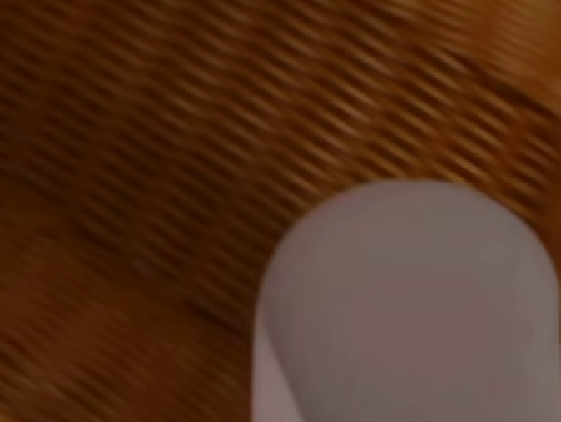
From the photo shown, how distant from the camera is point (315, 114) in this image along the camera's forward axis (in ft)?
1.06

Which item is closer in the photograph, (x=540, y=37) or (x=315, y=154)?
(x=540, y=37)

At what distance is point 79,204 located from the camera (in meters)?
0.34

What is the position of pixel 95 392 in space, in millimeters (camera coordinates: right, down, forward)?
(-48, 47, 272)

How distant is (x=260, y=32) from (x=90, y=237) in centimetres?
8.6

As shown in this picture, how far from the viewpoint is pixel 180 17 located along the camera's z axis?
1.076 ft

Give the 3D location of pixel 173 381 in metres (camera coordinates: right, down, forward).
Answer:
(-0.030, 0.048, 0.290)

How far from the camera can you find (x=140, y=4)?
0.33m

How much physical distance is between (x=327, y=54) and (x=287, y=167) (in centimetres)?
3.8

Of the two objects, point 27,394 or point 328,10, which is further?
point 328,10

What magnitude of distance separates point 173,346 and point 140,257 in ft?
0.13

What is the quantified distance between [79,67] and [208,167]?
0.05 metres

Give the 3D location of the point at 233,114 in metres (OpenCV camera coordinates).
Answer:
(-0.015, -0.031, 0.326)

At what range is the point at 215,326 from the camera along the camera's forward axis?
12.78 inches

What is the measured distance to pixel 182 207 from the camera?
1.082 ft

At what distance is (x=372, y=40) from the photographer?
0.32m

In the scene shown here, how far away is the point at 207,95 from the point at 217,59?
0.48 inches

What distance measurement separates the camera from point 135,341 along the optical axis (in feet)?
0.98

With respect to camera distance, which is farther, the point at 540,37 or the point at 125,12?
the point at 125,12

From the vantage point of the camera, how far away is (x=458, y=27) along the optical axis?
30.1cm

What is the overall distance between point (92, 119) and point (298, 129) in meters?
0.07
